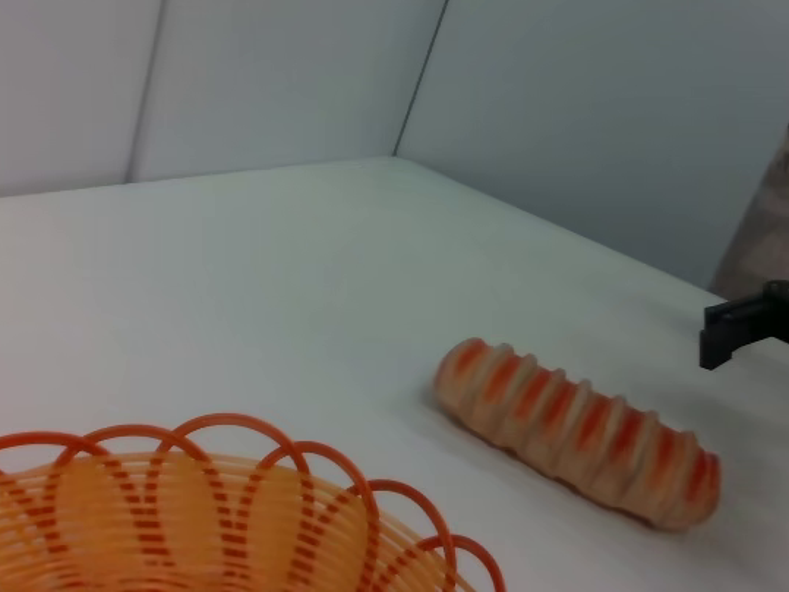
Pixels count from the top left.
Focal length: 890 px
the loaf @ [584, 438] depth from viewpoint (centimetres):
39
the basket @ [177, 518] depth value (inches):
11
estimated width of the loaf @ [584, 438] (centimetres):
4
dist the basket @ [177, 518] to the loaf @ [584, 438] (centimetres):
19
